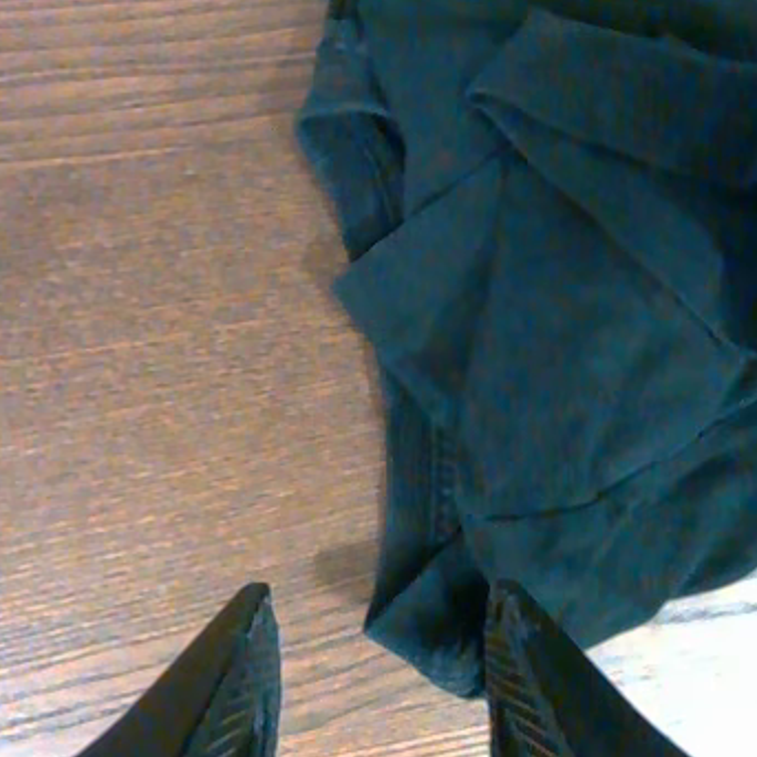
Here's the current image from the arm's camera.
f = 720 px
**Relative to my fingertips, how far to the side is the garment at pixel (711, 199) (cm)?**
9.4 cm to the right

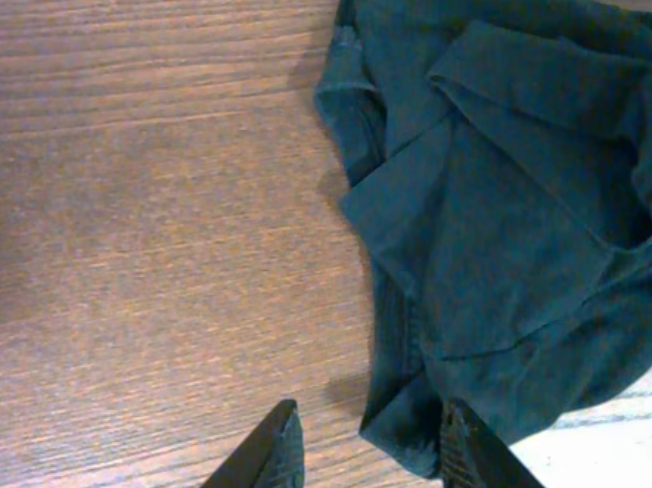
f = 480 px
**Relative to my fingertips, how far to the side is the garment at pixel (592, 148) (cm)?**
9.5 cm to the right

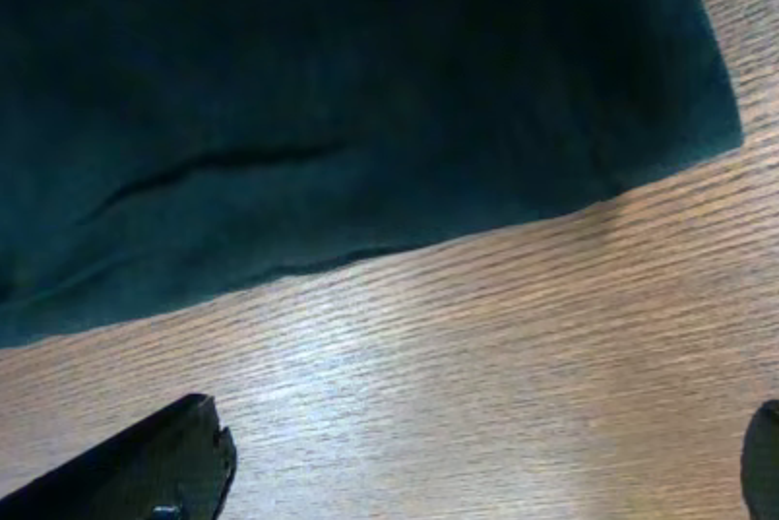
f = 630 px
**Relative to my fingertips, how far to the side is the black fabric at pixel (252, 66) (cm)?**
4.5 cm to the left

